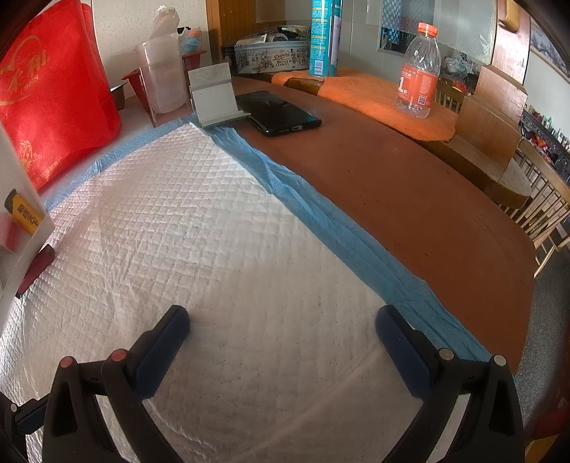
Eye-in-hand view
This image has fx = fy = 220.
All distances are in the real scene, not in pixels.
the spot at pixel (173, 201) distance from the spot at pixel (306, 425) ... 17.3 centimeters.
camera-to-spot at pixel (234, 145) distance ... 20.4 centimeters.
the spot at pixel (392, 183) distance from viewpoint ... 17.4 centimeters.
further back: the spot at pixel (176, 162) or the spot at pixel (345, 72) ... The spot at pixel (345, 72).
